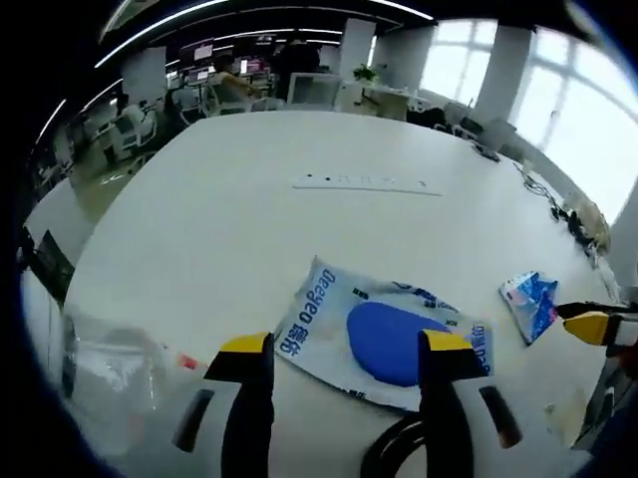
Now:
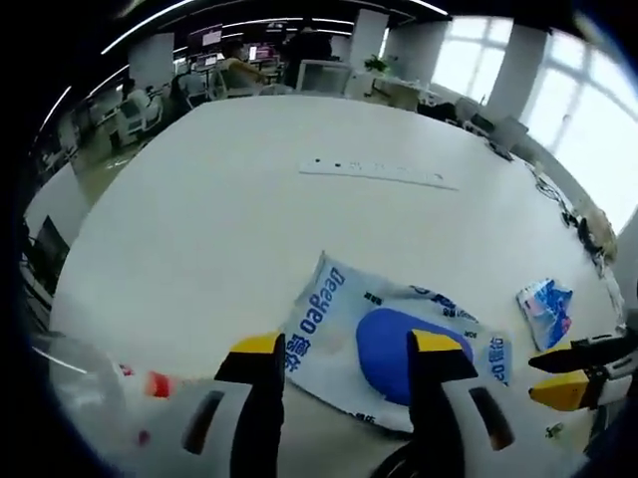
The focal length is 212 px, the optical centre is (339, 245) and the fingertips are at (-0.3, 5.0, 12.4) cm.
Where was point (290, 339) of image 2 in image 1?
[291, 328]
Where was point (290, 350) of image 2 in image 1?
[291, 337]
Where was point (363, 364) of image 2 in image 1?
[354, 349]
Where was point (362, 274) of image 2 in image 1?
[351, 274]
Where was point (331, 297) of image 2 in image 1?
[324, 293]
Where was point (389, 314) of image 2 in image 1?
[375, 306]
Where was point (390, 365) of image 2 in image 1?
[377, 349]
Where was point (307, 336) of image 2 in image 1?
[305, 325]
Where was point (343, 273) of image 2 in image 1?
[334, 273]
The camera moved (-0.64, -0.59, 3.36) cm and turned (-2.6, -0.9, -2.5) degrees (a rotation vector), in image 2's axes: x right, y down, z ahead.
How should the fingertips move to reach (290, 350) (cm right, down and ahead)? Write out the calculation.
Match in image 1: (291, 337)
Lens distortion: significant, but it mostly cancels in the depth
Without the rotation = (291, 337) rotated by (2.6, 0.9, 2.5) degrees = (292, 323)
Shift in y = 323 − 350 = -27 px
Pixels from centre = 323 − 245 = 78 px
Depth = (focal length × move down − pixels from centre × move ahead) ÷ shift = (212 × (-0.59) − 78 × 3.36) ÷ (-27) = (-125.08 − 262.08) ÷ (-27) = -387.16 ÷ (-27) = 14.3 cm
Right of the camera ≈ -3.7 cm
Down from the camera ≈ 7.9 cm
From the fingertips = (right, down, depth) − fingertips = (-3.7, 7.9, 14.3) − (-0.3, 5.0, 12.4) = (-3.4, 2.9, 1.9) cm
Between the fingers? no
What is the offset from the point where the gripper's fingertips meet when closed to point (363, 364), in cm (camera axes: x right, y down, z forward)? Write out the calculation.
Match in image 1: (354, 349)
Lens distortion: too large to triangulate
Depth ≈ 14.0 cm
Right of the camera ≈ 1.8 cm
Down from the camera ≈ 9.0 cm
From the fingertips = (right, down, depth) − fingertips = (1.8, 9.0, 14.0) − (-0.3, 5.0, 12.4) = (2.1, 4.0, 1.6) cm
Between the fingers? no
